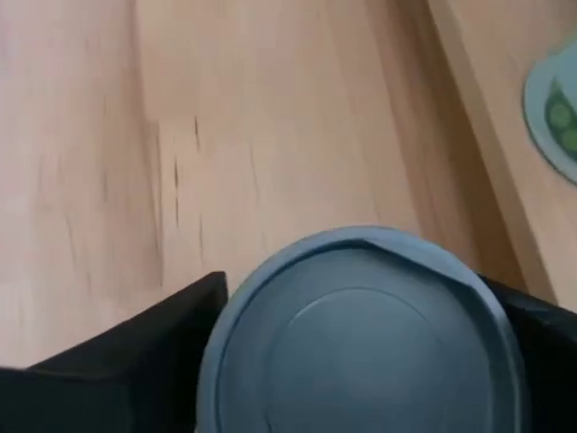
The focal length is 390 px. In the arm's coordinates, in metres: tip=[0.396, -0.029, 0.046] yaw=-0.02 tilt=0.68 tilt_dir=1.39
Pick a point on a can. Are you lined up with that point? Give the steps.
Can: pixel (358, 331)
Going straight down, the gripper lands at: (348, 284)
Error right in the picture ≈ -0.005 m, ignoring height (the point only appears right of the landing spot because of the viewpoint)
Error up in the picture ≈ -0.014 m
Picture right, in the arm's axes = (cos(yaw), sin(yaw)) = (cos(-0.02), sin(-0.02)) = (1.000, -0.020)
Picture up, in the arm's axes = (-sin(yaw), cos(yaw)) = (0.020, 1.000)
Move = error right * picture right + error up * picture up = -0.005 * (1.000, -0.020) + (-0.014) * (0.020, 1.000) = (-0.005, -0.014) m
Target = tip + move = (0.396, -0.029) + (-0.005, -0.014) = (0.391, -0.043) m
Distance to move = sqrt((-0.005)^2 + (-0.014)^2) = 0.015 m
Lined up (within 0.02 m)? 0.015 < 0.02, so yes
